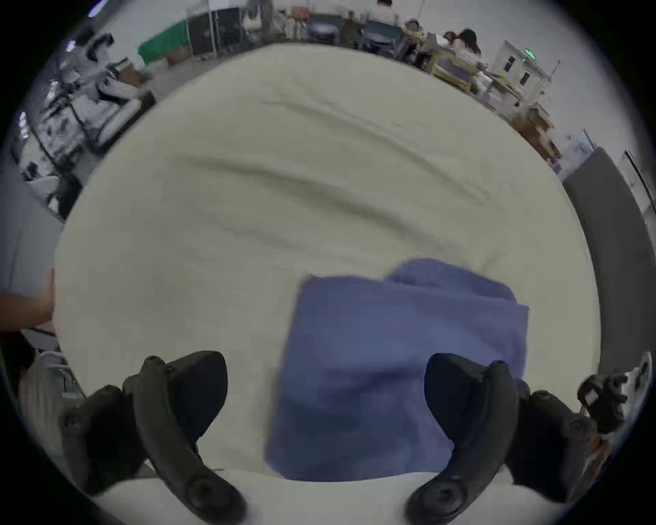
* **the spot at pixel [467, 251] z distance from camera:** 18.8cm.
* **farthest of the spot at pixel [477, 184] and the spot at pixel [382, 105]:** The spot at pixel [382, 105].
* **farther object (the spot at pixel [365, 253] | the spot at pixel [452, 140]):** The spot at pixel [452, 140].
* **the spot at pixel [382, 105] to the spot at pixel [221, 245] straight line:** 38.9cm.
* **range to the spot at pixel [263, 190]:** 18.9cm.
